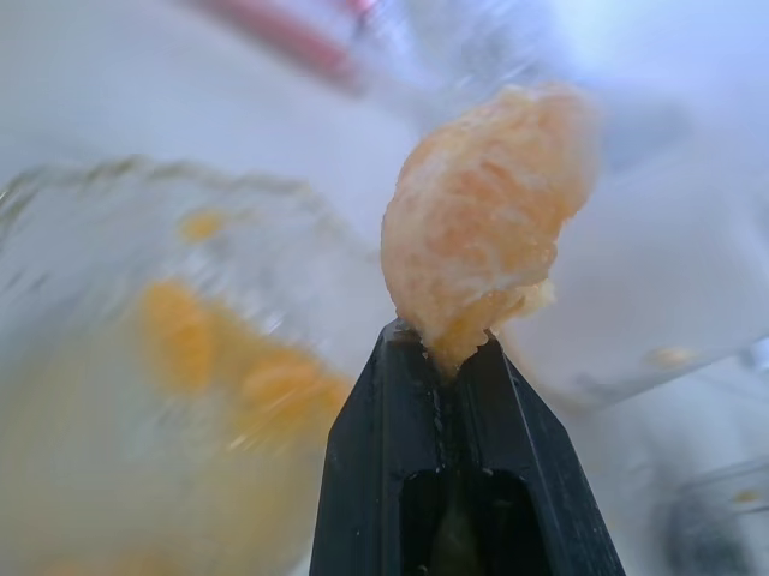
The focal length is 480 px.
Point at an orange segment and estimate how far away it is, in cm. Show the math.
Location: (177, 324)
Edges: (168, 281), (191, 393)
Size in pixels = √((191 - 168)² + (393 - 281)²) = 114 px
True size ≈ 4.4 cm
Distance = focal length × true size / size in pixels = 480 × 4.4 / 114 = 18.5 cm
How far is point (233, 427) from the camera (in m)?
0.178
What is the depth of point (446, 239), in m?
0.068
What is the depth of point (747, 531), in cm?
27.0
